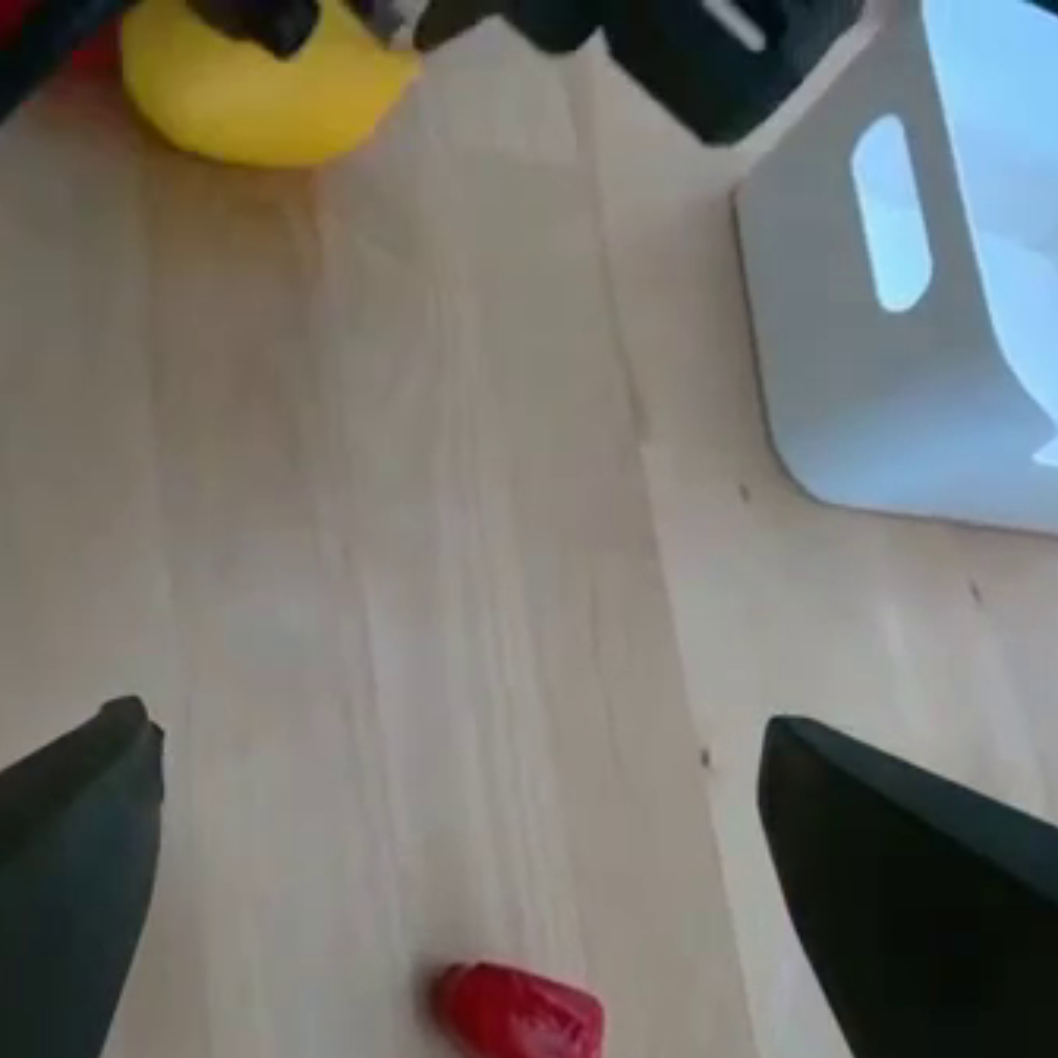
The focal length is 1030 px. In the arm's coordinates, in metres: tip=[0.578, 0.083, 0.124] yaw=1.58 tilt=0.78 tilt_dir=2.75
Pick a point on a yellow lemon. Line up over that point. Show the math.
Yellow lemon: pixel (253, 108)
Spot straight below the gripper: (227, 841)
Offset right in the picture ≈ -0.010 m, ignoring height (the point only appears right of the landing spot because of the viewpoint)
Offset up in the picture ≈ 0.163 m
Picture right, in the arm's axes = (cos(yaw), sin(yaw)) = (cos(1.58), sin(1.58)) = (-0.009, 1.000)
Picture up, in the arm's axes = (-sin(yaw), cos(yaw)) = (-1.000, -0.009)
Move = offset right × picture right + offset up × picture up = -0.010 × (-0.009, 1.000) + 0.163 × (-1.000, -0.009) = (-0.163, -0.011) m
Goal = tip + move = (0.578, 0.083) + (-0.163, -0.011) = (0.415, 0.072) m
Length of the move = √((-0.163)² + (-0.011)²) = 0.163 m
Lined up before moving (within 0.02 m)? 0.163 ≥ 0.02, so no
